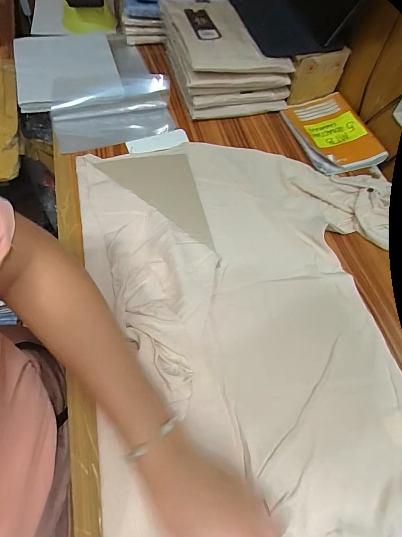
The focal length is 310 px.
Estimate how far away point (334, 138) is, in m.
0.63
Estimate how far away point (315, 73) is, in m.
0.65
